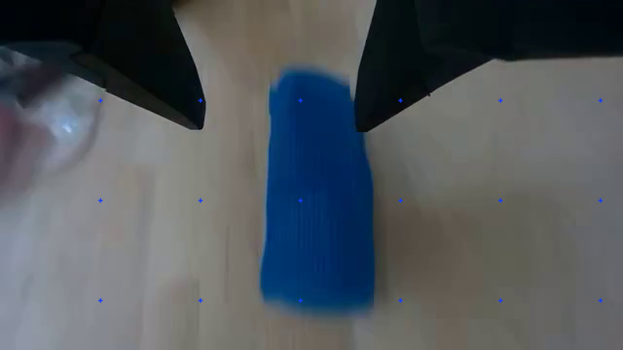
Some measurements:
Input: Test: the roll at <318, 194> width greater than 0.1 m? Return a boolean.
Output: false
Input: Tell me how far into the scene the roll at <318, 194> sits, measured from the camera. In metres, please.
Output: 0.135
